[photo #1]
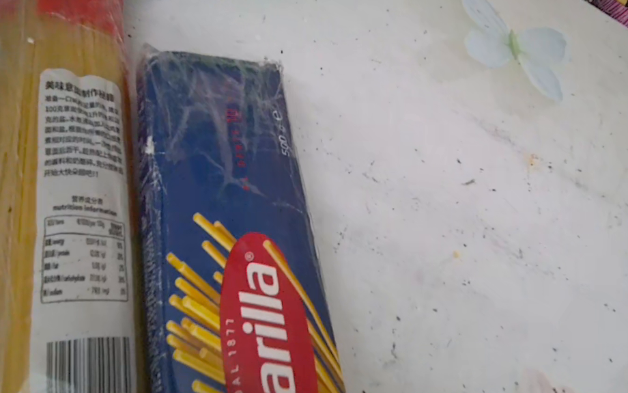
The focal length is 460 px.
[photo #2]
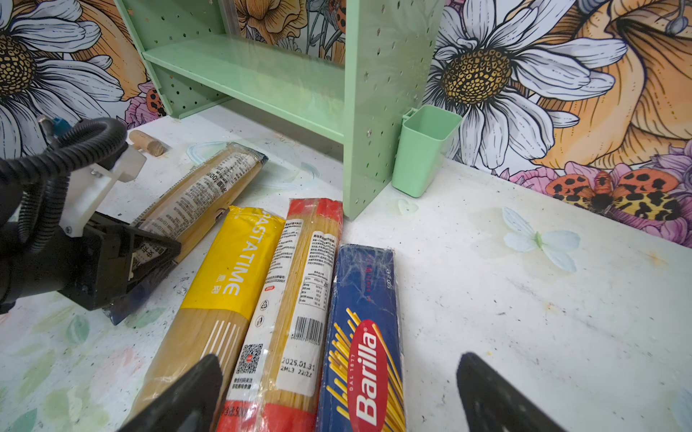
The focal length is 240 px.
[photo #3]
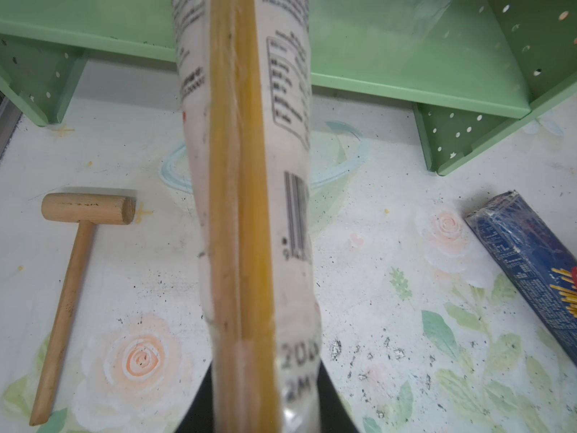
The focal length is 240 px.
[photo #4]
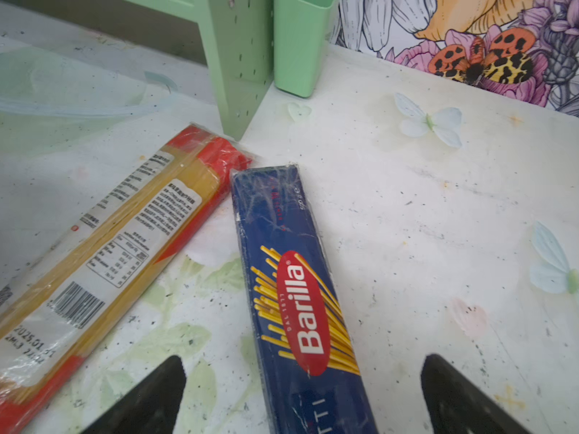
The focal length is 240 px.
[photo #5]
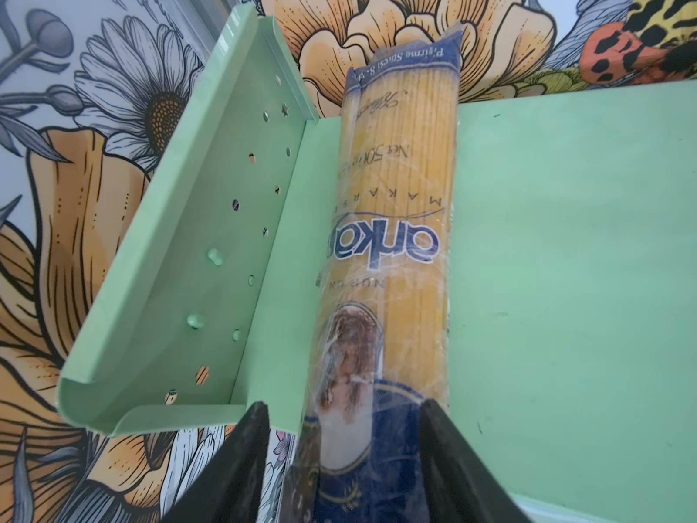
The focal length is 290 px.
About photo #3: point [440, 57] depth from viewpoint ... 9.6 in
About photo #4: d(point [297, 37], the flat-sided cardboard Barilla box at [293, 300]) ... 10.3 in
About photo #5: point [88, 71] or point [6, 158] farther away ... Point [88, 71]
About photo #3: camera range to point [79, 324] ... 8.1 in
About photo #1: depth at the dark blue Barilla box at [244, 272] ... 6.6 in
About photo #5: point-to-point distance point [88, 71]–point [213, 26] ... 4.5 in
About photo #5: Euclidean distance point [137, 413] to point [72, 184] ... 5.7 in
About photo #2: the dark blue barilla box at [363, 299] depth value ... 9.4 in
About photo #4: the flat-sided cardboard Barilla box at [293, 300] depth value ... 6.9 in
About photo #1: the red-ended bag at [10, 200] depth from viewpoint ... 6.3 in
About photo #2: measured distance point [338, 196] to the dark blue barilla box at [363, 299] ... 7.9 in
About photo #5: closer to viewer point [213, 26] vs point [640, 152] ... Point [640, 152]
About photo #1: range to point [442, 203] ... 10.8 in
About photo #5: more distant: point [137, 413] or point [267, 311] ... Point [267, 311]
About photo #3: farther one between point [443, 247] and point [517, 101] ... Point [443, 247]
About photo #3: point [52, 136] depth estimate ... 9.9 in
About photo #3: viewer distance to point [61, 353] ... 7.5 in
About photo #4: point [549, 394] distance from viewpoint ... 7.6 in
